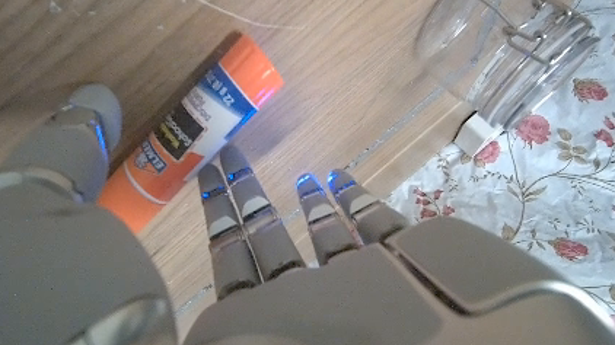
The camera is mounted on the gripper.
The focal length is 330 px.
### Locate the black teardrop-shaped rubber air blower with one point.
Not in view.

### Is a glue stick in the frame? Reply YES or NO.
YES.

